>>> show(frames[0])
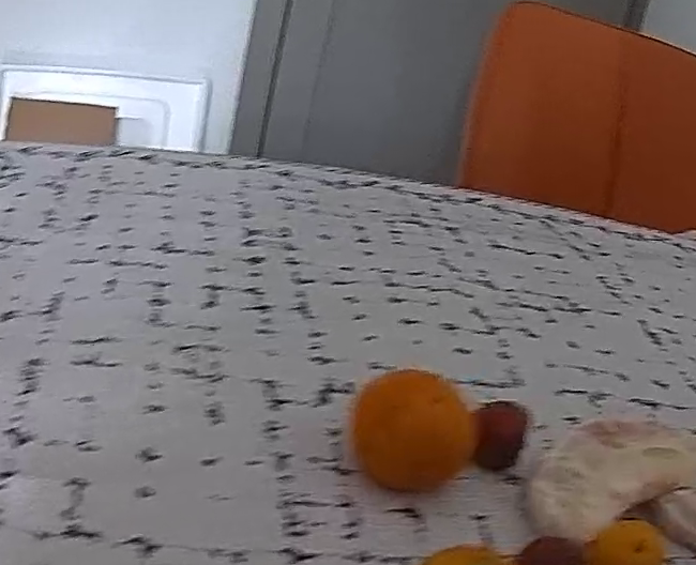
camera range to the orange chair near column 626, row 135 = 910 millimeters
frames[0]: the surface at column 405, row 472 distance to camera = 256 millimeters
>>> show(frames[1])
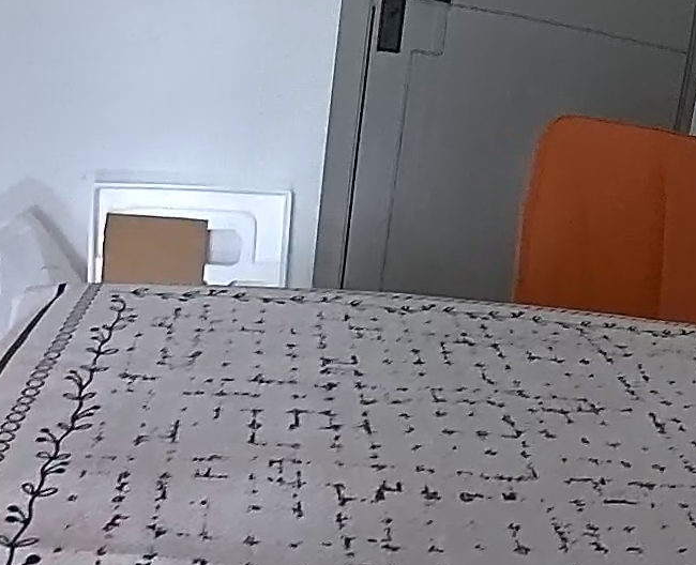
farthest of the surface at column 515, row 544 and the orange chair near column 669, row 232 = The orange chair near column 669, row 232
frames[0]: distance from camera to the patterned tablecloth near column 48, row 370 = 279 millimeters
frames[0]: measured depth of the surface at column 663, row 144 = 915 millimeters
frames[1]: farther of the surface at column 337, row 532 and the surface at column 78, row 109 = The surface at column 78, row 109
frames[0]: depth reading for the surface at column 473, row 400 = 325 millimeters
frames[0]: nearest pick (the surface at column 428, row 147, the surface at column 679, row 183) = The surface at column 679, row 183
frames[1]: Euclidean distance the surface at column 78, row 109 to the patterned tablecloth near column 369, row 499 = 1594 millimeters
